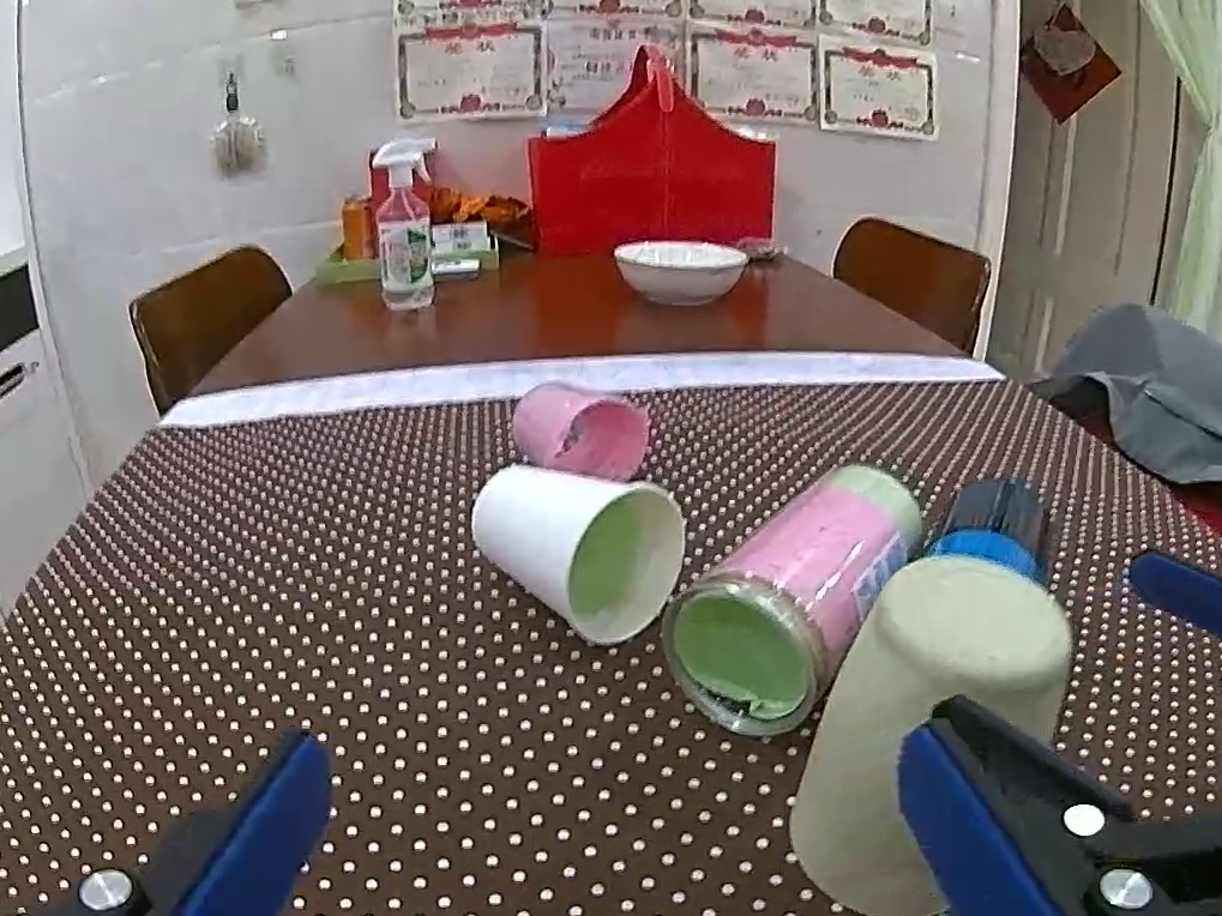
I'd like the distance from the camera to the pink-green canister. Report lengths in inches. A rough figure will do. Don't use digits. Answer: eleven inches
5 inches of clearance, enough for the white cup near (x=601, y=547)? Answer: yes
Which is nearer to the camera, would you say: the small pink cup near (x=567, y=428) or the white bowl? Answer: the small pink cup
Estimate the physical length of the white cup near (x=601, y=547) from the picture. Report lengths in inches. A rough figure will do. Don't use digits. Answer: four inches
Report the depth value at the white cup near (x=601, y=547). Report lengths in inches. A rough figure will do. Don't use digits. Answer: thirteen inches
